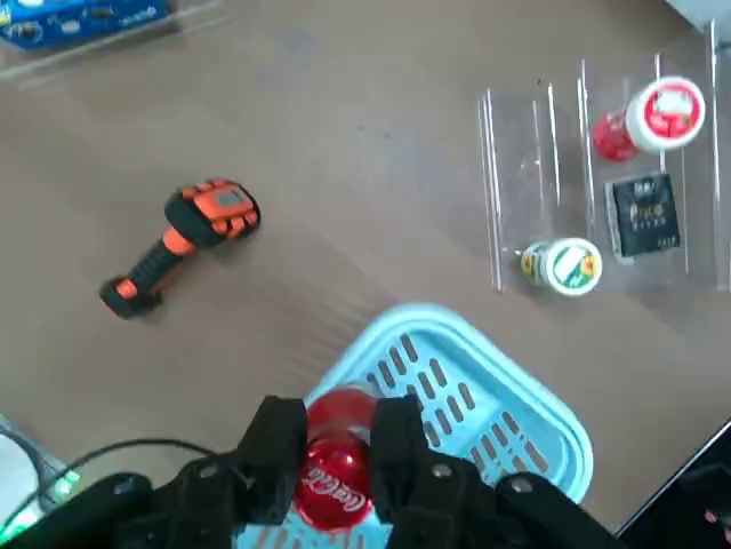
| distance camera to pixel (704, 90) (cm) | 51.0 |
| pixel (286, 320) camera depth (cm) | 55.3 |
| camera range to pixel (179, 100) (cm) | 53.9 |
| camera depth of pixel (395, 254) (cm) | 54.1 |
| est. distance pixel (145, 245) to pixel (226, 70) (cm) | 23.9 |
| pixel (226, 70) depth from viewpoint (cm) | 53.4 |
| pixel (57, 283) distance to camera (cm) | 56.4 |
